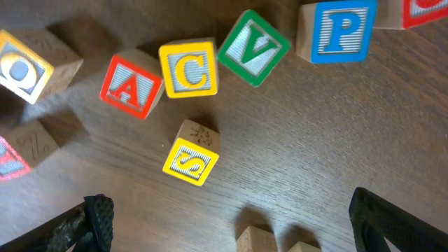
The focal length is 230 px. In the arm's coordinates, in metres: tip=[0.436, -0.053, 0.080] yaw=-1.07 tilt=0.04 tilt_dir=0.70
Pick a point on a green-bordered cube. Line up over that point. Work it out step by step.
Green-bordered cube: pixel (255, 46)
Spot straight below the gripper: (224, 123)
Error right in the image ≈ 0.017 m
Error up in the image ≈ 0.059 m
Image right, in the arm's axes = (cos(yaw), sin(yaw)) = (cos(-1.07), sin(-1.07)) = (0.480, -0.877)
Image up, in the arm's axes = (-sin(yaw), cos(yaw)) = (0.877, 0.480)
Move = error right · image right + error up · image up = 0.017 · (0.480, -0.877) + 0.059 · (0.877, 0.480) = (0.060, 0.013) m
New position = tip + move = (0.436, -0.053) + (0.060, 0.013) = (0.496, -0.040) m
Length of the move = √(0.060² + 0.013²) = 0.061 m
Lined up to begin with (within 0.02 m)? 0.061 ≥ 0.02, so no
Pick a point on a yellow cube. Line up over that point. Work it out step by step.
Yellow cube: pixel (187, 56)
Spot straight below the gripper: (224, 123)
Error right in the image ≈ -0.021 m
Error up in the image ≈ 0.054 m
Image right, in the arm's axes = (cos(yaw), sin(yaw)) = (cos(-1.07), sin(-1.07)) = (0.480, -0.877)
Image up, in the arm's axes = (-sin(yaw), cos(yaw)) = (0.877, 0.480)
Move = error right · image right + error up · image up = -0.021 · (0.480, -0.877) + 0.054 · (0.877, 0.480) = (0.037, 0.044) m
New position = tip + move = (0.436, -0.053) + (0.037, 0.044) = (0.473, -0.009) m
Length of the move = √(0.037² + 0.044²) = 0.057 m
Lined up to begin with (within 0.02 m)? 0.057 ≥ 0.02, so no
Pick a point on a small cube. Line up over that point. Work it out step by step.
Small cube: pixel (40, 63)
Spot straight below the gripper: (224, 123)
Error right in the image ≈ -0.104 m
Error up in the image ≈ 0.049 m
Image right, in the arm's axes = (cos(yaw), sin(yaw)) = (cos(-1.07), sin(-1.07)) = (0.480, -0.877)
Image up, in the arm's axes = (-sin(yaw), cos(yaw)) = (0.877, 0.480)
Move = error right · image right + error up · image up = -0.104 · (0.480, -0.877) + 0.049 · (0.877, 0.480) = (-0.007, 0.115) m
New position = tip + move = (0.436, -0.053) + (-0.007, 0.115) = (0.429, 0.062) m
Length of the move = √((-0.007)² + 0.115²) = 0.115 m
Lined up to begin with (within 0.02 m)? 0.115 ≥ 0.02, so no
